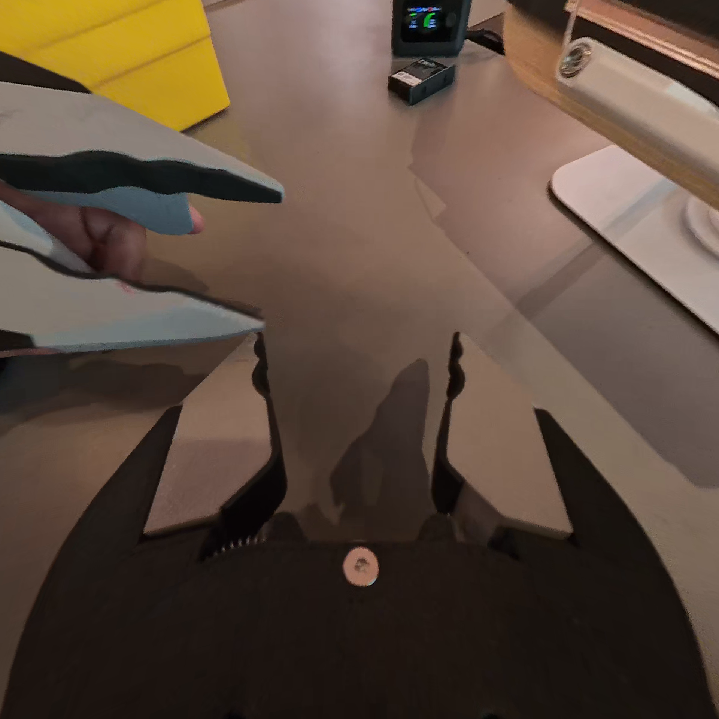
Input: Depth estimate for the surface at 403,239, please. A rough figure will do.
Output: Roughly 22cm from the viewpoint.
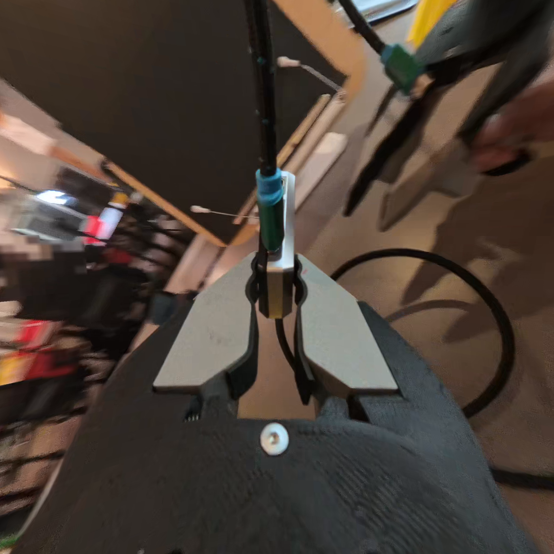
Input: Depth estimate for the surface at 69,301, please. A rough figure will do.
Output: Roughly 173cm from the viewpoint.
